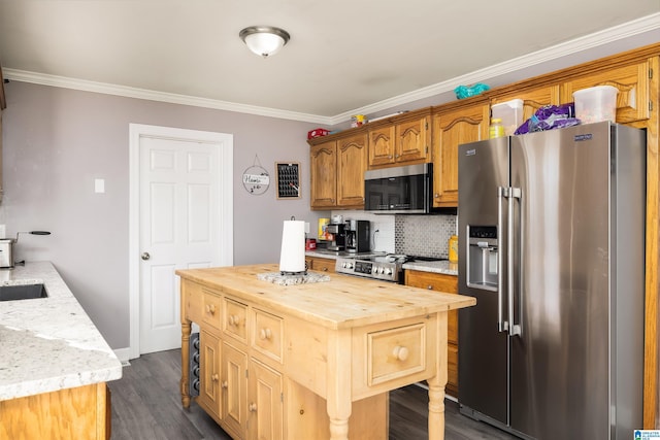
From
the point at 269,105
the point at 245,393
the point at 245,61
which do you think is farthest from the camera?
the point at 269,105

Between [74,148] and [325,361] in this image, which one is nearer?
[325,361]

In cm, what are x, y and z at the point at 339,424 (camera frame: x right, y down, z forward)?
(3, 70, 154)

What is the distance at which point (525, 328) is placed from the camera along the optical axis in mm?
2537

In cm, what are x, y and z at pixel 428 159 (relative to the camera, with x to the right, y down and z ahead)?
(81, -50, 367)

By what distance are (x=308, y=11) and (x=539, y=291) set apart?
2032 mm

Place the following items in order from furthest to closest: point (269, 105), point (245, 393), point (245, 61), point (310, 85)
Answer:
1. point (269, 105)
2. point (310, 85)
3. point (245, 61)
4. point (245, 393)

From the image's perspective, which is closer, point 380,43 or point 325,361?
point 325,361

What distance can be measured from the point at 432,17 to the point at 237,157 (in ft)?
8.57

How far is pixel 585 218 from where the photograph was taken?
227 cm

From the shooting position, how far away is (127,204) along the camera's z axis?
401cm

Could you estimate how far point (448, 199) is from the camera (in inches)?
139

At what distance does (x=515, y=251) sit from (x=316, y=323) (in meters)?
1.50

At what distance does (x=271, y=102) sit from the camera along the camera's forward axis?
14.9 ft

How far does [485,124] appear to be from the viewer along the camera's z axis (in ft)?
10.5

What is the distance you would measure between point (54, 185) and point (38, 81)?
85 centimetres

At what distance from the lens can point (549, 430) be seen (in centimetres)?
241

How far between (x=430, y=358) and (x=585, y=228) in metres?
1.13

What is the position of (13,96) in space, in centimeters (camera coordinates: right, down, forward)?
(-251, -98, 354)

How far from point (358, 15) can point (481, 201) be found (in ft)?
4.41

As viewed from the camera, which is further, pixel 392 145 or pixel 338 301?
pixel 392 145

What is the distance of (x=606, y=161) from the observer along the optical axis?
86.2 inches

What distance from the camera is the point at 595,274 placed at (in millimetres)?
2227
